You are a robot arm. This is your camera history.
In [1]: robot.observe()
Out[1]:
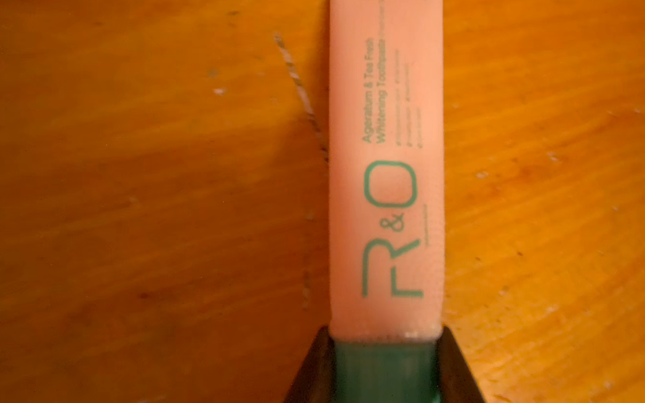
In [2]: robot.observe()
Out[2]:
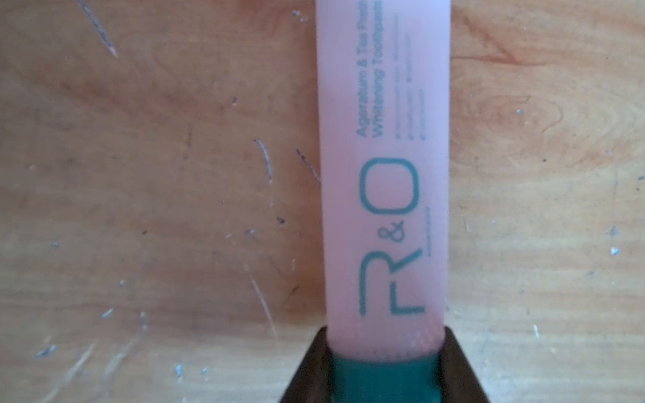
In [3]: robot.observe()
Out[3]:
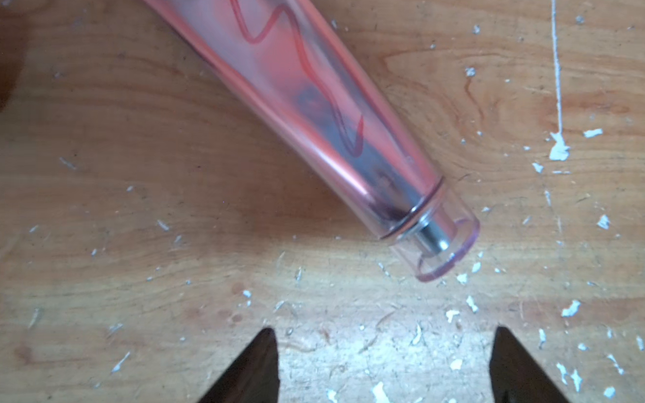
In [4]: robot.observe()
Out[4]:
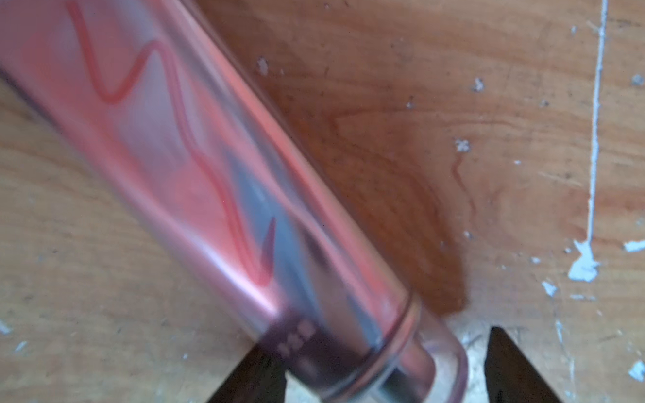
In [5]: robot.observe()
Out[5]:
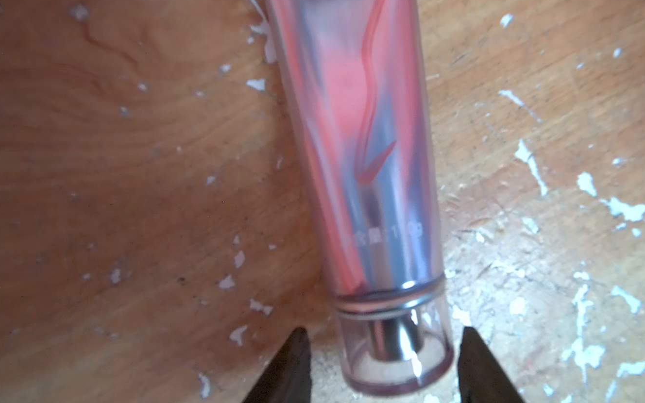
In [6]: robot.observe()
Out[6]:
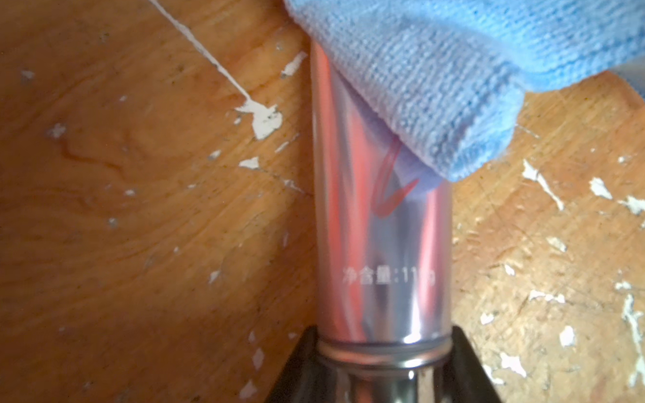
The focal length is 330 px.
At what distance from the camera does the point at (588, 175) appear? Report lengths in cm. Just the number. 10.5
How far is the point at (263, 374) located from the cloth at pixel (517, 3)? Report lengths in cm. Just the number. 11.2
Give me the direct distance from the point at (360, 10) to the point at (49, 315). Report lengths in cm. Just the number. 11.3
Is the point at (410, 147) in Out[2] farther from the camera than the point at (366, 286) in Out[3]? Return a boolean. False
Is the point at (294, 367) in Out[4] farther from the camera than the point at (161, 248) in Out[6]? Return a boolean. False
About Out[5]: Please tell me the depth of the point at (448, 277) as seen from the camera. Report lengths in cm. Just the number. 11.4
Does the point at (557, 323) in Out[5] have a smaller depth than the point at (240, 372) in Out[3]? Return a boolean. False
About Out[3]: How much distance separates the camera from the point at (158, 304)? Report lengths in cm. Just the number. 14.9
